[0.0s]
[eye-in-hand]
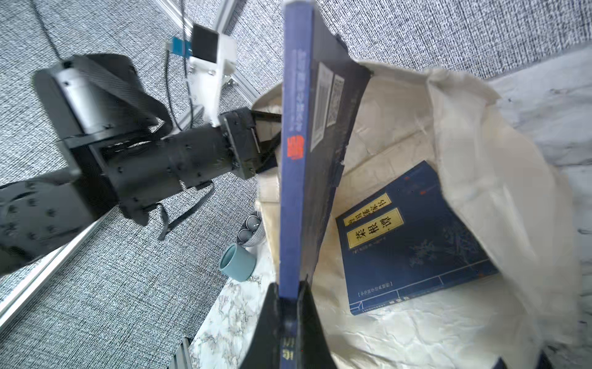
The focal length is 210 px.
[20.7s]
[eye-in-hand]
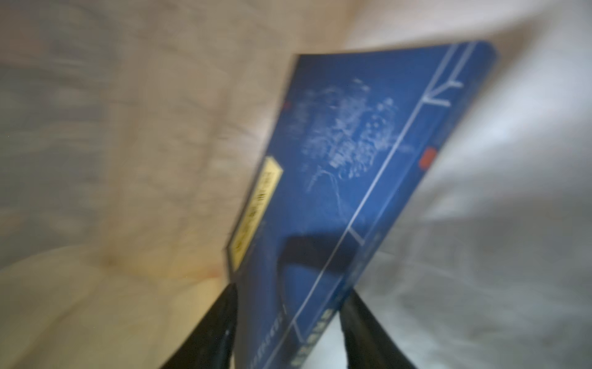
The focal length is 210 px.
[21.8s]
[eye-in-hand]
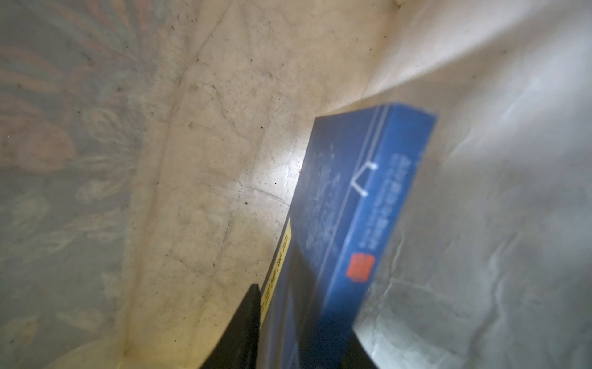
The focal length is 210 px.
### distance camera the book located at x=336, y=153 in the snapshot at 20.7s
101 mm.

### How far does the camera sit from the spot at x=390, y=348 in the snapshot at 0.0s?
227 mm.

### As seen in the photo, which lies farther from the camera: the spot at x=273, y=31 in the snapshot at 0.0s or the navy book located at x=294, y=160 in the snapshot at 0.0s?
The spot at x=273, y=31 in the snapshot at 0.0s.

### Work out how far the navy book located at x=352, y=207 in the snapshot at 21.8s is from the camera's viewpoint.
54 mm.

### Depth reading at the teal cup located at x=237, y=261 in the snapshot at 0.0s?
542 mm.

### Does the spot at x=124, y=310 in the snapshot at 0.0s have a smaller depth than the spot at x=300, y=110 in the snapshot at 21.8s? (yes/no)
No.

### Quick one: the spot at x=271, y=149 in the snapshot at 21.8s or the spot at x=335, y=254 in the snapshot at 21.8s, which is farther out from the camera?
The spot at x=271, y=149 in the snapshot at 21.8s.

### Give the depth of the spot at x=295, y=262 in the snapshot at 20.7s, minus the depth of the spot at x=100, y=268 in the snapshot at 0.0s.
-438 mm.

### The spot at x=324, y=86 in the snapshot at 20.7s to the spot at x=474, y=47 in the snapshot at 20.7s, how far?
75 mm.

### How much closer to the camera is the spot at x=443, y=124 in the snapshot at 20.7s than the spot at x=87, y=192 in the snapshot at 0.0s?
112 mm.

